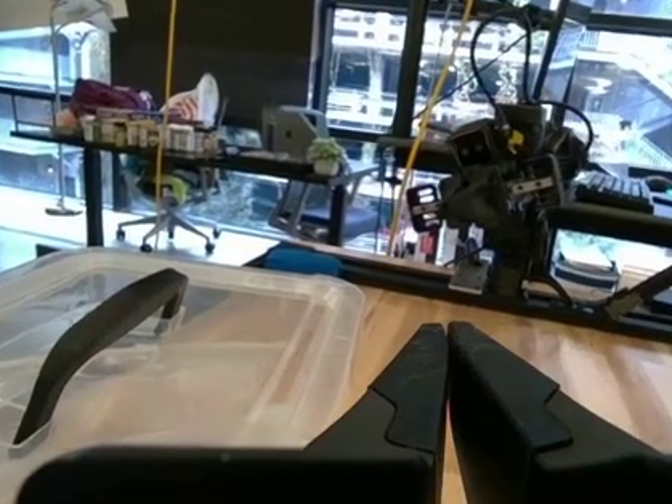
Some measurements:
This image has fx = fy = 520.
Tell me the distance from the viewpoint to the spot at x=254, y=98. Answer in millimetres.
Close to 3987 millimetres.

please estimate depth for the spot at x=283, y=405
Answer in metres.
Roughly 0.214 metres from the viewpoint.

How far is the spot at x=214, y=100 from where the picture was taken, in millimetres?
Its depth is about 3952 millimetres.

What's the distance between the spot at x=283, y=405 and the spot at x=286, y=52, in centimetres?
Somewhere around 396.4 centimetres.

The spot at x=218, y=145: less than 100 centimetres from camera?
No

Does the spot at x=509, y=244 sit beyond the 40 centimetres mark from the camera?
Yes

